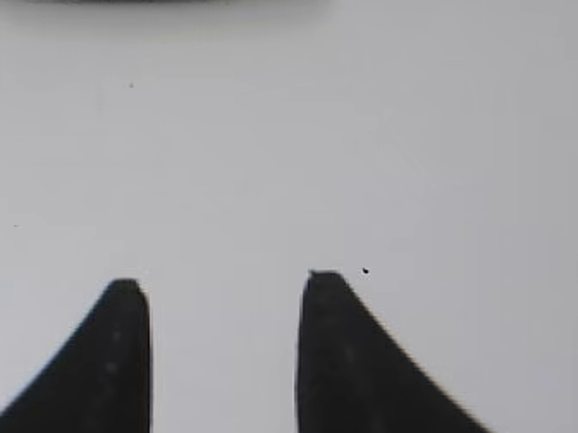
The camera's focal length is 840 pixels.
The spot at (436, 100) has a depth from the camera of 17.7 inches.
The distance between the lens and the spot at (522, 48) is 18.8 inches.
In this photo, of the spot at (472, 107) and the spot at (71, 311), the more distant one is the spot at (472, 107).
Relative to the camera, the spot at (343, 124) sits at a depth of 17.1 inches.
